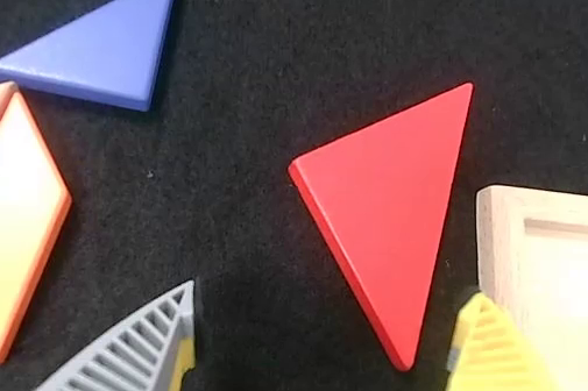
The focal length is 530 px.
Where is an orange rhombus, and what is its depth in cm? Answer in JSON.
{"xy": [4, 224], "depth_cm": 14.4}
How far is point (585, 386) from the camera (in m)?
0.158
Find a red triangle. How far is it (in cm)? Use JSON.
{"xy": [394, 199], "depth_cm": 15.5}
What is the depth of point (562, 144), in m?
0.182
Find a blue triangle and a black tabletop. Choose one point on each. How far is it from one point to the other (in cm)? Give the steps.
Blue triangle: at (97, 49), depth ≈ 16.3 cm
Black tabletop: at (254, 83), depth ≈ 17.4 cm
Gap across the image ≈ 4.9 cm
Depth gap = 17.4 - 16.3 = 1.1 cm
Distance = sqrt(gap across the image^2 + depth gap^2) = sqrt(4.9^2 + 1.1^2) = 5.0 cm
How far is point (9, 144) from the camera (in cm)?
15.1
